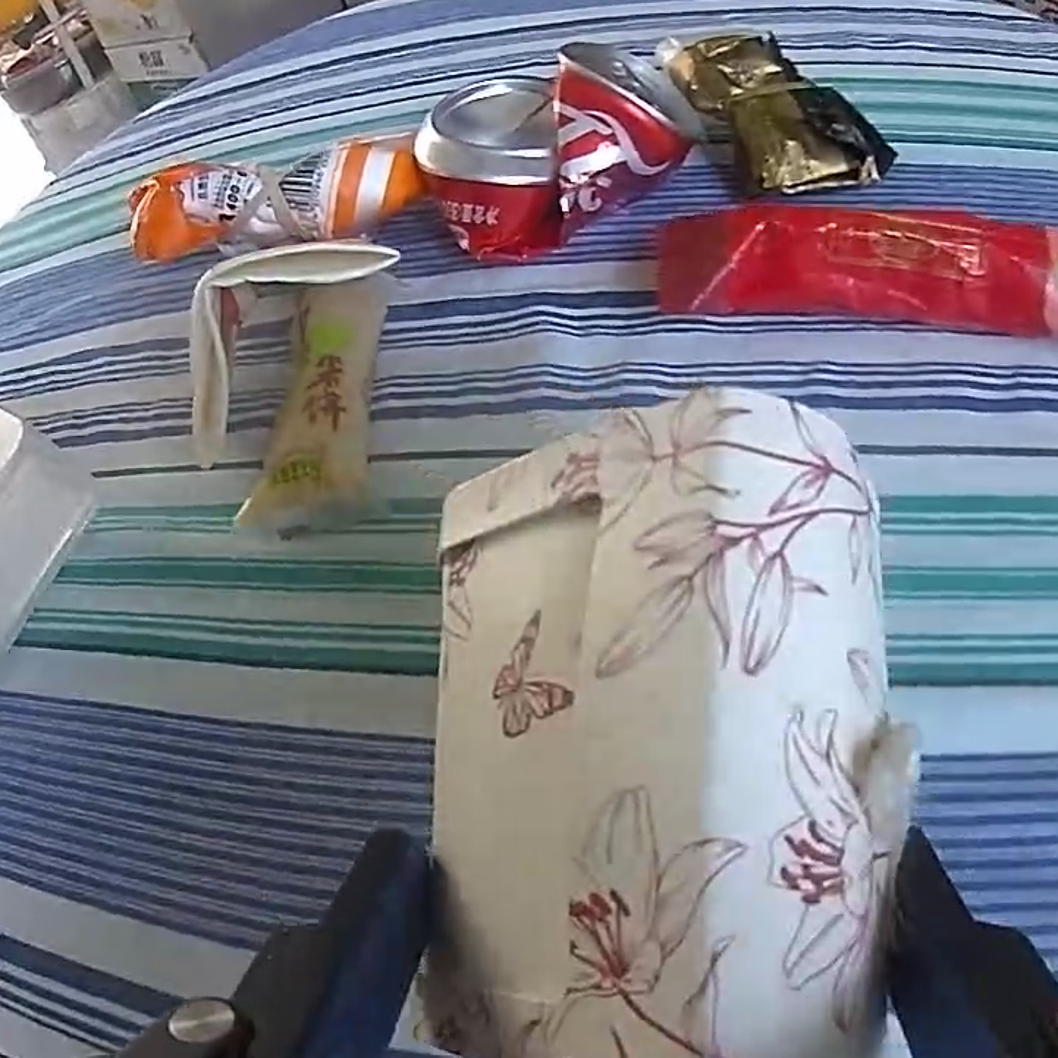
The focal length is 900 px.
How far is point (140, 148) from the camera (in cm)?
36.5
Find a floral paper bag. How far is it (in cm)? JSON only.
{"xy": [671, 790], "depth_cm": 8.8}
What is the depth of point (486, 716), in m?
0.107
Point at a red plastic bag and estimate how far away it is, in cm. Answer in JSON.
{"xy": [907, 266], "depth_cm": 21.1}
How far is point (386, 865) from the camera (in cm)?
10.1
